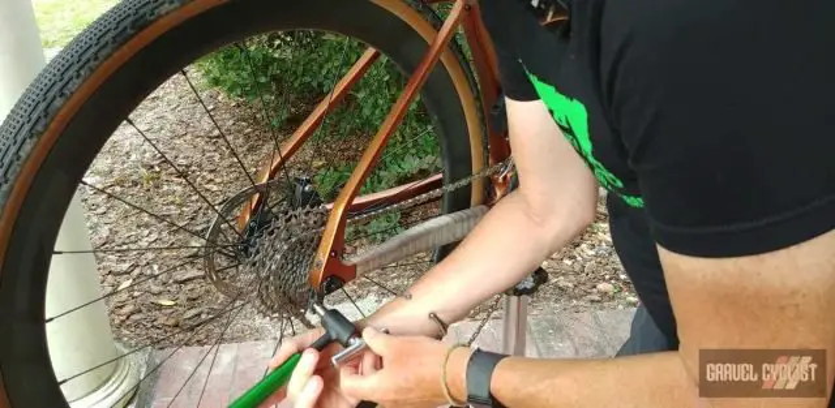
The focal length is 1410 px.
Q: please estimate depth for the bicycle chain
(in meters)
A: about 1.75 m
